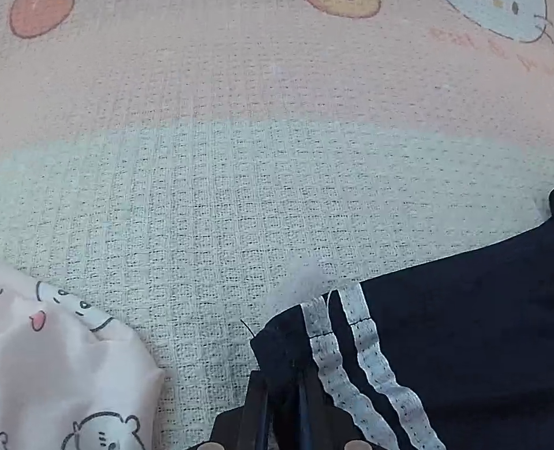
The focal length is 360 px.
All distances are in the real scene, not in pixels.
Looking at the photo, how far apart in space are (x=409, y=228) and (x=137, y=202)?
12.7 centimetres

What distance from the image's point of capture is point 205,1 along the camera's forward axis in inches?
9.85

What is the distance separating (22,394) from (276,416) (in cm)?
9.6

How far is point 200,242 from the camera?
0.149m

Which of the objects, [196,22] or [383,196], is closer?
[383,196]

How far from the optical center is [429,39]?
0.260 meters

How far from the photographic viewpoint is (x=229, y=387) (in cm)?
11.9

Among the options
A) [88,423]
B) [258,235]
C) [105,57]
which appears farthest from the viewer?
[105,57]

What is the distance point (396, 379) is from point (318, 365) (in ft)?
0.101

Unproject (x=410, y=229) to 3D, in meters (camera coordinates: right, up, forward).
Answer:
(0.062, -0.001, 0.160)

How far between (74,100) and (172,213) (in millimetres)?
116

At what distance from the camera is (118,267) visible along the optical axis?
5.50 inches

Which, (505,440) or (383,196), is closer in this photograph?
(505,440)

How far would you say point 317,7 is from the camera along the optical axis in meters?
0.260

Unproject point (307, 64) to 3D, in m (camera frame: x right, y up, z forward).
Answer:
(0.019, 0.105, 0.215)

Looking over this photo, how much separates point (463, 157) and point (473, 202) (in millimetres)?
33

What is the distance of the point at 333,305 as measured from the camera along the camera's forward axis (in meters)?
0.124

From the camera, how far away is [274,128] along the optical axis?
184mm

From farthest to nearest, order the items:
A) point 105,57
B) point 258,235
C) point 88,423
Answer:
point 105,57
point 258,235
point 88,423

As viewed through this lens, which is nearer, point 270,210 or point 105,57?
point 270,210

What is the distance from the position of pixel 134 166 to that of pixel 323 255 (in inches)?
3.99

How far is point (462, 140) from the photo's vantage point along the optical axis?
0.199 metres

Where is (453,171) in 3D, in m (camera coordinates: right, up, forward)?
(0.099, 0.034, 0.184)
